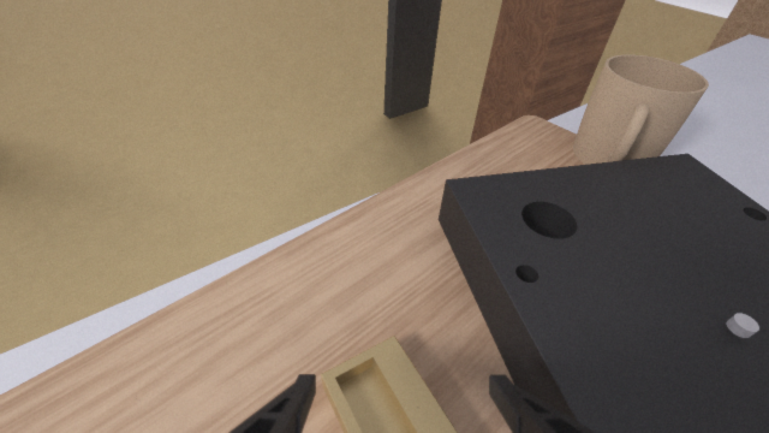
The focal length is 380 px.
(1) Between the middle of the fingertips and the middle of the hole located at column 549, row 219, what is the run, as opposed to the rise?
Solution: 159 mm
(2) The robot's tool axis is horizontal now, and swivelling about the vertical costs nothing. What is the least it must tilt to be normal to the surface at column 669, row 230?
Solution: 90°
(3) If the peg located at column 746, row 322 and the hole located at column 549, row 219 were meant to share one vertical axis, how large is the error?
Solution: 108 mm
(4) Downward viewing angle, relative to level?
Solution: 43°
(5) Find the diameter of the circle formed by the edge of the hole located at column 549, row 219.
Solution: 36 mm
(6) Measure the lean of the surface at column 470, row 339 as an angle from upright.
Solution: 90°
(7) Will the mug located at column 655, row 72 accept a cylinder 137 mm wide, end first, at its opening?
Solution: No
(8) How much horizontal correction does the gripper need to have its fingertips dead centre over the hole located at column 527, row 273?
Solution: 106 mm
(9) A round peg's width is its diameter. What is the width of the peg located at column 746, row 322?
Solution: 11 mm
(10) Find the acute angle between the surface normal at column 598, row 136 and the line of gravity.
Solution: 87°
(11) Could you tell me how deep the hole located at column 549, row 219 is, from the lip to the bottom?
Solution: 23 mm
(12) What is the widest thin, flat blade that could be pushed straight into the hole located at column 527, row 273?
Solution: 13 mm
